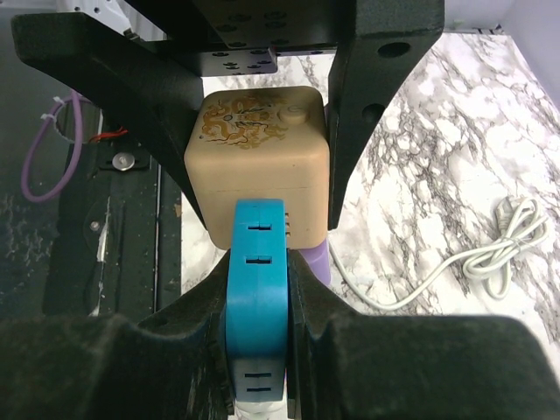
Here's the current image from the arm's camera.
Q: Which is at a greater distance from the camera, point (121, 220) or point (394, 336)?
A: Point (121, 220)
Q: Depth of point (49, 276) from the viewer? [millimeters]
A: Approximately 409 millimetres
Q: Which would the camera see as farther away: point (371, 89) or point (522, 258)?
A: Point (522, 258)
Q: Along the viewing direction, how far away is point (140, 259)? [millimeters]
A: Approximately 436 millimetres
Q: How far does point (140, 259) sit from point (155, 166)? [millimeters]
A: Approximately 140 millimetres
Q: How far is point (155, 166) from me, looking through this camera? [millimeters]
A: Approximately 496 millimetres
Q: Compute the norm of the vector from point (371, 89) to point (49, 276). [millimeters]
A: Approximately 449 millimetres
